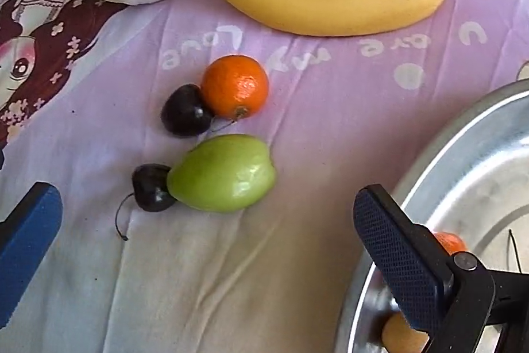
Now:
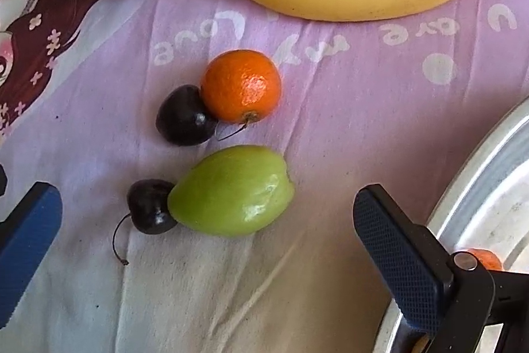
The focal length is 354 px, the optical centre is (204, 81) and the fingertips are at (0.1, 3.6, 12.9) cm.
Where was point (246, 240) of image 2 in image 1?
[234, 219]
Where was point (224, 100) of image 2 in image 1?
[219, 95]
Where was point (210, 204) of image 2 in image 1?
[203, 178]
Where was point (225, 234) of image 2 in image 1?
[215, 209]
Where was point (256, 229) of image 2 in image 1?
[243, 206]
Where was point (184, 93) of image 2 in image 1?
[186, 91]
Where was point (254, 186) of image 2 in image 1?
[241, 167]
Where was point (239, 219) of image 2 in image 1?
[228, 195]
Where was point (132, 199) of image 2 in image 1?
[136, 180]
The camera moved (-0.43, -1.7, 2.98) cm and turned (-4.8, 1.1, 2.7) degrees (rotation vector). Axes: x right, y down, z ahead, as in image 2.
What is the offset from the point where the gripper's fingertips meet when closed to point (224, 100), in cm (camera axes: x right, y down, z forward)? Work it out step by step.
In image 1: (219, 95)
Lens distortion: small
With the camera's turn undone = (219, 95) rotated by (4.8, -1.1, -2.7) degrees = (212, 65)
Shift in y = 65 − 100 = -35 px
Pixels from centre = 65 − 81 = -16 px
Depth = (focal length × move down − pixels from centre × move ahead) ÷ shift = (354 × (-1.7) − (-16) × 2.98) ÷ (-35) = (-601.8 − (-47.68)) ÷ (-35) = -554.12 ÷ (-35) = 15.8 cm
Right of the camera = (x − centre x) × depth ÷ focal length = (224 − 204) × 15.8 ÷ 354 = 0.9 cm
Down from the camera = (y − centre y) × depth ÷ focal length = (100 − 81) × 15.8 ÷ 354 = 0.8 cm
Offset = (right, down, depth) − fingertips = (0.9, 0.8, 15.8) − (0.1, 3.6, 12.9) = (0.8, -2.8, 2.9) cm
If I closed now, would that point be between the fingertips? no
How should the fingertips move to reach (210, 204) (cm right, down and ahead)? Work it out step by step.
In image 1: (203, 178)
Lens distortion: small
With the camera's turn undone = (203, 178) rotated by (4.8, -1.1, -2.7) degrees = (200, 147)
Shift in y = 147 − 204 = -57 px
Pixels from centre = 147 − 81 = 66 px
Depth = (focal length × move down − pixels from centre × move ahead) ÷ shift = (354 × (-1.7) − 66 × 2.98) ÷ (-57) = (-601.8 − 196.68) ÷ (-57) = -798.48 ÷ (-57) = 14.0 cm
Right of the camera ≈ 0.2 cm
Down from the camera ≈ 5.1 cm
Offset = (right, down, depth) − fingertips = (0.2, 5.1, 14.0) − (0.1, 3.6, 12.9) = (0.1, 1.5, 1.1) cm
If I closed now, would that point be between the fingertips? maybe
